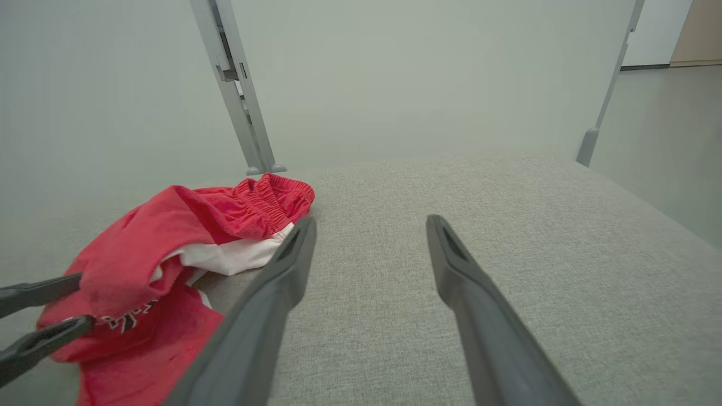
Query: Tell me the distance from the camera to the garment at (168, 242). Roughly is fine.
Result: Roughly 0.16 metres
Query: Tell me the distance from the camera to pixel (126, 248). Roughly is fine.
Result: Roughly 0.16 metres
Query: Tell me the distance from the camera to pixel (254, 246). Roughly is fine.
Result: Roughly 0.25 metres
